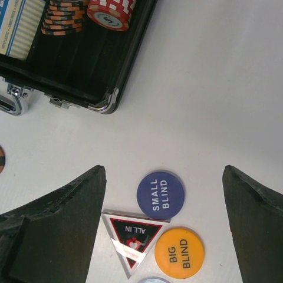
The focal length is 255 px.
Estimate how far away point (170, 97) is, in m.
0.257
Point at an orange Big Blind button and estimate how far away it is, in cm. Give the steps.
Position in the image: (179, 252)
Endpoints: (154, 253), (204, 253)
Size in the image = 204 − 154 = 50 px
True size ≈ 4.9 cm
Depth = focal length × true size ÷ size in the image = 255 × 4.9 ÷ 50 = 25.0 cm
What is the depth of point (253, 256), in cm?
9.9
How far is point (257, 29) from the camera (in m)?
0.246
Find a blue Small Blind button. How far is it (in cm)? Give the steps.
Position in the image: (161, 195)
Endpoints: (161, 170), (161, 219)
Size in the image = 219 − 170 = 49 px
True size ≈ 4.8 cm
Depth = focal length × true size ÷ size in the image = 255 × 4.8 ÷ 49 = 25.0 cm
